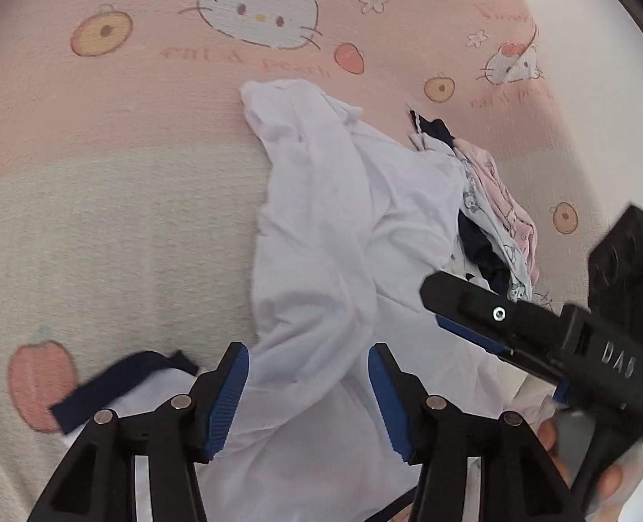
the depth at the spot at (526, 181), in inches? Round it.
17

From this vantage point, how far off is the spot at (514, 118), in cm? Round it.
42

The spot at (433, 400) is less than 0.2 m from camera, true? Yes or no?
yes

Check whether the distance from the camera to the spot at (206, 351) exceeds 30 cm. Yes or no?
no

